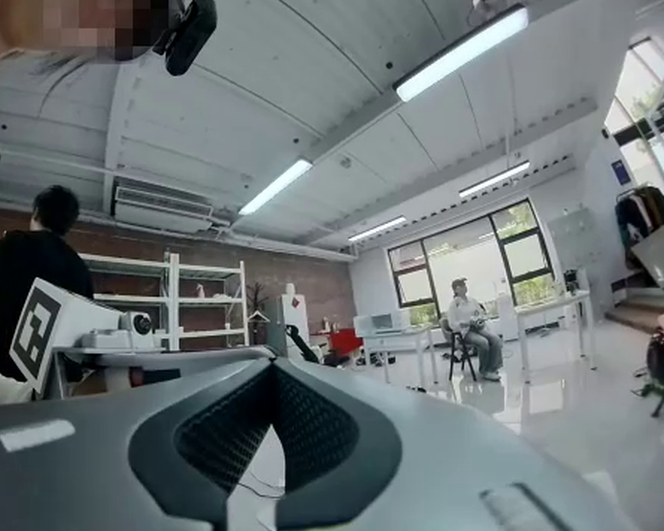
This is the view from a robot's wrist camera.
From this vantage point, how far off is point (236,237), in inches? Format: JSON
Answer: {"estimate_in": 135.6}
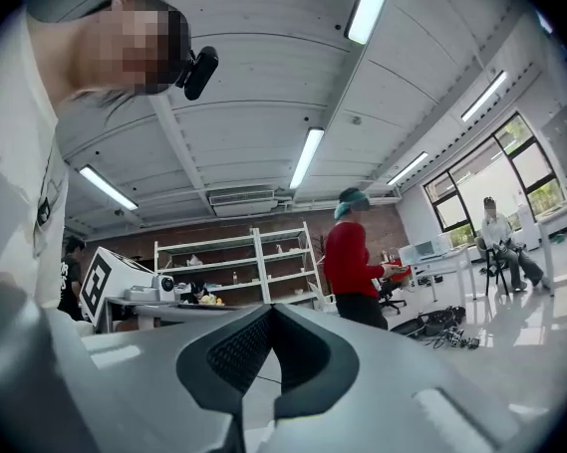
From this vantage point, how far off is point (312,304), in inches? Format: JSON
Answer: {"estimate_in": 117.6}
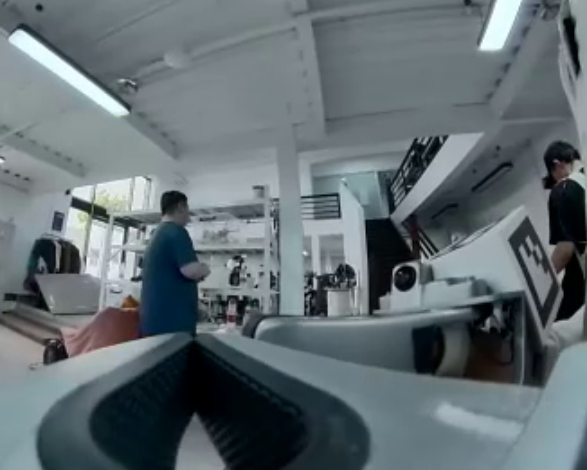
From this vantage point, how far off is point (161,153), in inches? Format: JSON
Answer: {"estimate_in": 129.1}
